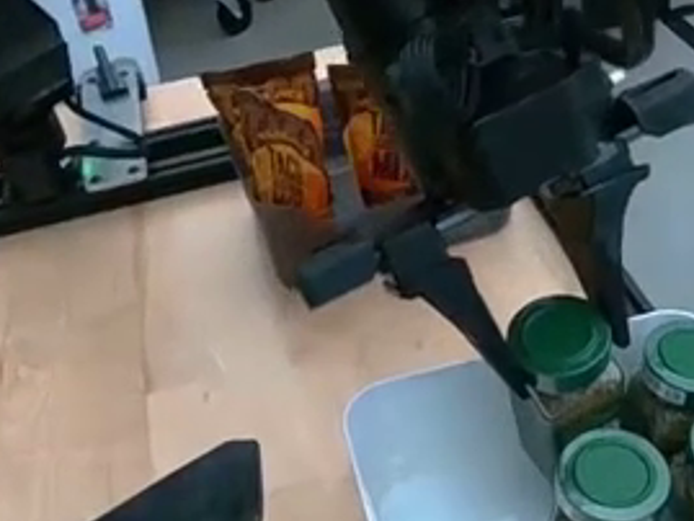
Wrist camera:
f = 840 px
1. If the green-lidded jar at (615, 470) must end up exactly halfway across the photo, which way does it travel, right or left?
left
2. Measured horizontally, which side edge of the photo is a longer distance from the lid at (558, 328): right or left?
left
